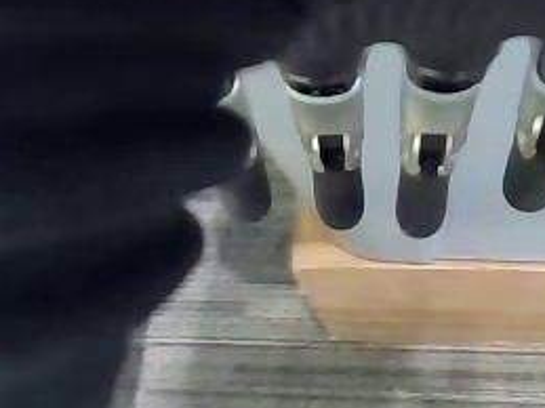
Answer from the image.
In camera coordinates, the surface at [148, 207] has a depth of 7.6 centimeters.
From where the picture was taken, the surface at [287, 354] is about 57.0 centimeters away.
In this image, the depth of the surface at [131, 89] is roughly 6.9 centimeters.
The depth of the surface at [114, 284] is 7.7 centimeters.
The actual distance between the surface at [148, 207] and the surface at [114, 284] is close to 1.0 centimeters.
